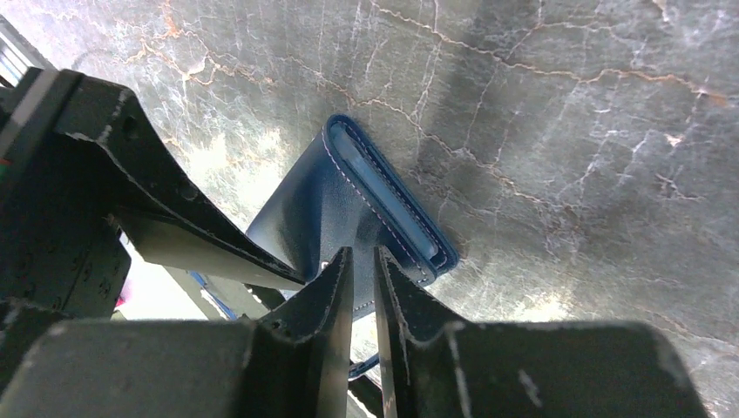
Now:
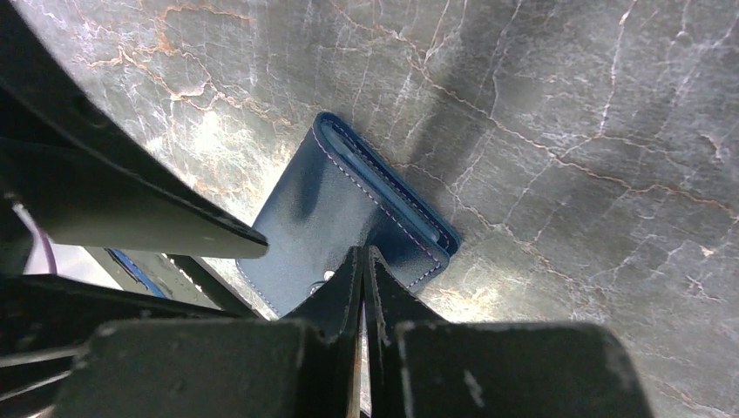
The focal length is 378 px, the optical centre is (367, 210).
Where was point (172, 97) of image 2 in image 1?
[183, 77]
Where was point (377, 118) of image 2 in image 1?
[339, 58]
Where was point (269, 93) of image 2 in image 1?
[252, 55]
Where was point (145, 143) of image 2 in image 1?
[169, 127]
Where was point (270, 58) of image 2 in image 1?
[248, 19]
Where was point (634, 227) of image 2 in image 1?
[592, 126]
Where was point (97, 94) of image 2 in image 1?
[132, 89]
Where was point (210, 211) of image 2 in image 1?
moved
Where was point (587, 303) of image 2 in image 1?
[559, 226]
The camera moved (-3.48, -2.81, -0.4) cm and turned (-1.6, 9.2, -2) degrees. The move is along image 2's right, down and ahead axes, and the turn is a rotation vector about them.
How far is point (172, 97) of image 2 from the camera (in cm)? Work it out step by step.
In image 1: (183, 77)
Lens distortion: small
Corrected for the turn = (183, 77) rotated by (1.6, -9.2, 2) degrees = (104, 43)
Disparity in x = 104 - 172 = -68 px
Pixels from centre = 104 - 367 = -263 px
Depth = (focal length × move right - pixels from centre × move ahead) / disparity = (378 × (-3.48) - (-263) × (-0.4)) / (-68) = (-1315.44 - 105.2) / (-68) = -1420.64 / (-68) = 20.9 cm
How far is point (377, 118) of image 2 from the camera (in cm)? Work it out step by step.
In image 1: (339, 58)
Lens distortion: small
Corrected for the turn = (339, 58) rotated by (1.6, -9.2, 2) degrees = (282, 40)
Disparity in x = 282 - 377 = -95 px
Pixels from centre = 282 - 367 = -85 px
Depth = (focal length × move right - pixels from centre × move ahead) / disparity = (378 × (-3.48) - (-85) × (-0.4)) / (-95) = (-1315.44 - 34) / (-95) = -1349.44 / (-95) = 14.2 cm
